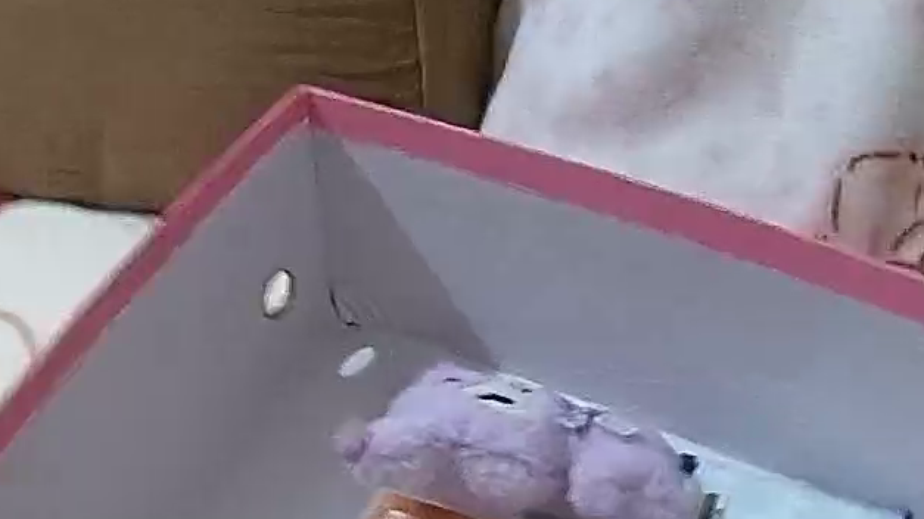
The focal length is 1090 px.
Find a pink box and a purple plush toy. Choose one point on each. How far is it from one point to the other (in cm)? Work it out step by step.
Pink box: at (165, 502), depth ≈ 36.7 cm
Purple plush toy: at (476, 441), depth ≈ 32.2 cm
Offset across the image ≈ 10.5 cm
Depth offset = 36.7 − 32.2 = 4.5 cm
Straight-line distance = √(offset across the image² + depth offset²) = √(10.5² + 4.5²) = 11.4 cm
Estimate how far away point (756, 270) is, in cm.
31.0
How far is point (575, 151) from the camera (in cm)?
37.4
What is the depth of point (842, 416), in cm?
33.4
